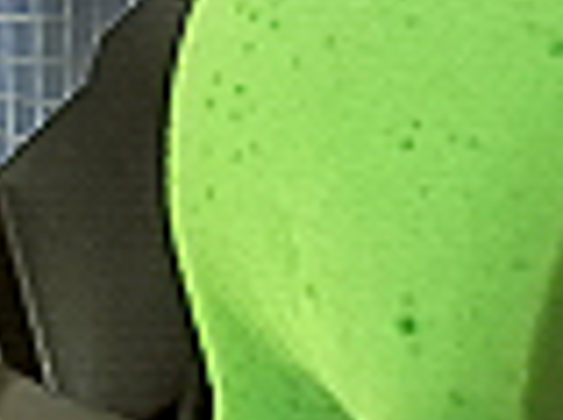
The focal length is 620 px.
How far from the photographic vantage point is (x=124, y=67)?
1.352 feet

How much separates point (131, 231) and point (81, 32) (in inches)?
15.69

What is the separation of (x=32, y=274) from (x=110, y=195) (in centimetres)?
11.1

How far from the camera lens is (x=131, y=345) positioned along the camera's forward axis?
46.7 centimetres

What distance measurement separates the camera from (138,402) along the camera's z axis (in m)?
0.472

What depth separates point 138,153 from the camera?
44.3 centimetres

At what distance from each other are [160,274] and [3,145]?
52.6 cm

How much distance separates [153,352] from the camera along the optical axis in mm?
458

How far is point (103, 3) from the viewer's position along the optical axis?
72.4 cm

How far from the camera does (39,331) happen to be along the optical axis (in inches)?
20.28

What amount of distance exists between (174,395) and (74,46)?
486mm

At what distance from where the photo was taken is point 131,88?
16.49 inches

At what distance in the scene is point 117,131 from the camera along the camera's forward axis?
1.472ft

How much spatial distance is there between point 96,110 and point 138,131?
0.145 feet

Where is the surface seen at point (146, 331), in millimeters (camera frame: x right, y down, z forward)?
(-97, 87, 459)

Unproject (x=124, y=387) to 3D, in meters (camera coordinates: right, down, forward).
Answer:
(-0.117, 0.133, 0.478)

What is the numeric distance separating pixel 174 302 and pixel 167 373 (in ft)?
0.179

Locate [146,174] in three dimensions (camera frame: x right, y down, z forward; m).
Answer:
(-0.095, -0.026, 0.441)
